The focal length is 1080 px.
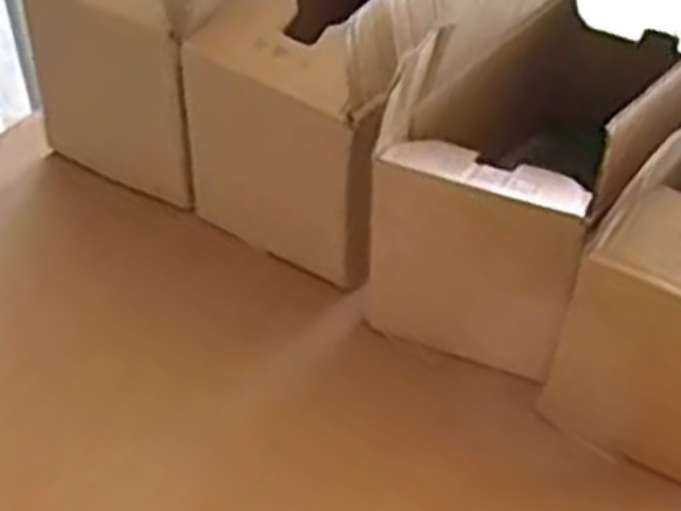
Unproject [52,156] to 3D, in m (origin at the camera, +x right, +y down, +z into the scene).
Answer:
(-0.218, -0.075, 0.837)

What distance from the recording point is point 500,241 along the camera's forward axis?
71.2 centimetres

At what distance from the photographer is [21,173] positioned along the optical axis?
2.715 feet

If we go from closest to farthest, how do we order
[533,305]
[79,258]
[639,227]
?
[639,227] < [533,305] < [79,258]

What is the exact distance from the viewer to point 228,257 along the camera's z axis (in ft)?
2.594

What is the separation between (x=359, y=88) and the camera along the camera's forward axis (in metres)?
0.644

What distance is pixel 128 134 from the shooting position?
0.802 meters

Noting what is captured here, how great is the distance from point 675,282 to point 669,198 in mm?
52

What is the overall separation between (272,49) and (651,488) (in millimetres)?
361

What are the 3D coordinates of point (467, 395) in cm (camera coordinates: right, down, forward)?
(8.4, 9.2, 70.6)

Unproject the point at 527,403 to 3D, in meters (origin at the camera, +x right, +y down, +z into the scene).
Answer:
(0.123, 0.097, 0.701)

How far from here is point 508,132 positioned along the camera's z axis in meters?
0.767

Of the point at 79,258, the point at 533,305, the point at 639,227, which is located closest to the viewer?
the point at 639,227

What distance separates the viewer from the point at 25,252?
78.0cm

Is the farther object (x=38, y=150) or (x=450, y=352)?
(x=38, y=150)

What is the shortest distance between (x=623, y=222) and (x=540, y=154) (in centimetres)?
20.5

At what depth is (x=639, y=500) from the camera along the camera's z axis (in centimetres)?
66.1

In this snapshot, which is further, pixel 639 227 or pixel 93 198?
pixel 93 198

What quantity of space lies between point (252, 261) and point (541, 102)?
23.5 centimetres

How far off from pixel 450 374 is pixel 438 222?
0.337ft

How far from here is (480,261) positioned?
2.351 feet

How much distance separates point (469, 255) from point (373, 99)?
0.133 meters
